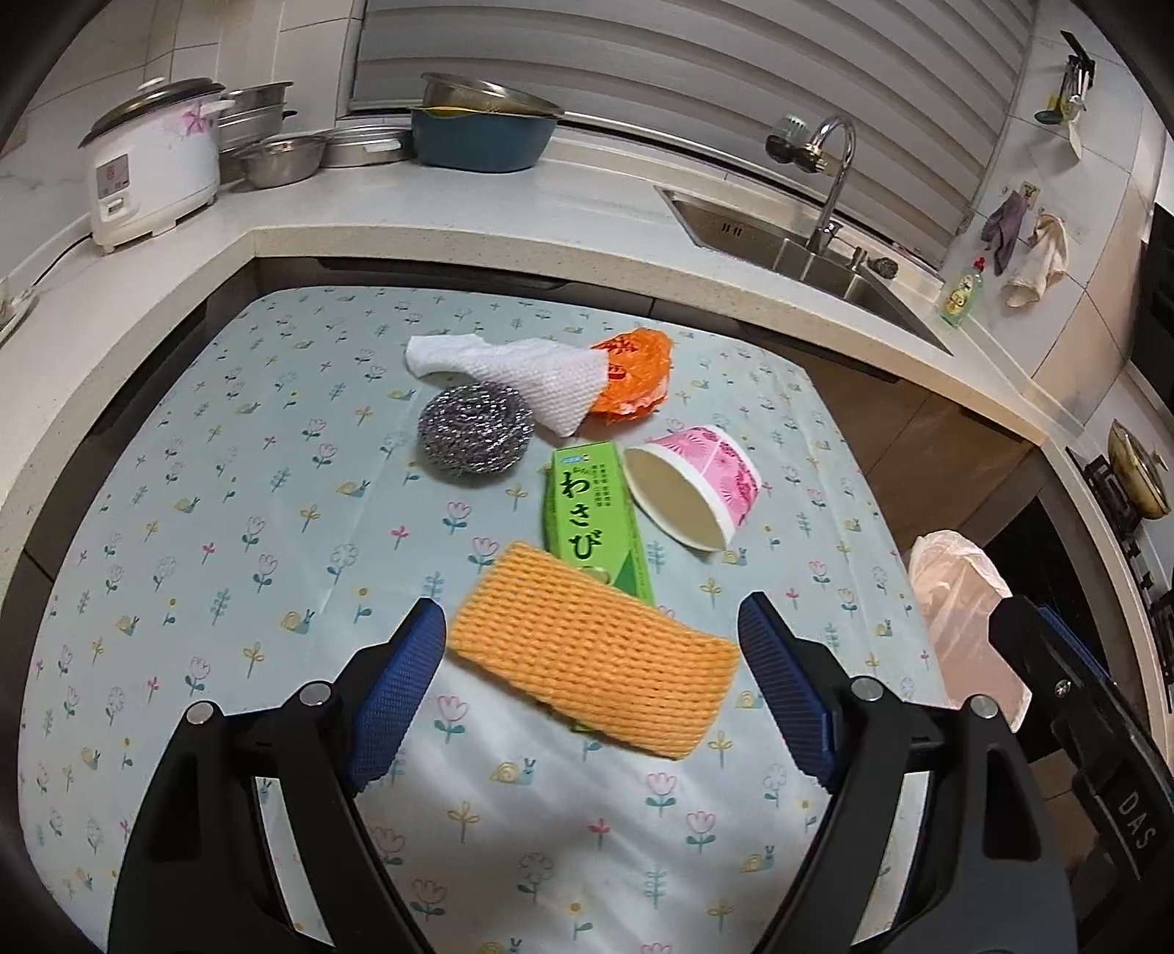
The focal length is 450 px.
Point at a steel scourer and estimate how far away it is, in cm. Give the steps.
Pixel: (476, 431)
Endpoints: (417, 429), (533, 429)
Apparent span = 533 - 417 = 116 px
Physical span ≈ 7.3 cm
Distance = focal length × physical span / apparent span = 450 × 7.3 / 116 = 28.3 cm
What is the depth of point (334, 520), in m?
0.244
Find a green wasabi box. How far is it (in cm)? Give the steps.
Pixel: (595, 524)
Endpoints: (544, 541), (636, 520)
Apparent span = √((636 - 544)² + (541 - 520)²) = 94 px
Physical span ≈ 5.4 cm
Distance = focal length × physical span / apparent span = 450 × 5.4 / 94 = 25.9 cm
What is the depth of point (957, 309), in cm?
82.8
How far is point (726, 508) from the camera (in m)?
0.273
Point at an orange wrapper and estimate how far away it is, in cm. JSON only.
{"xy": [635, 370], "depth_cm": 35.0}
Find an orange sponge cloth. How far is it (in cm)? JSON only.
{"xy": [590, 649], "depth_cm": 19.3}
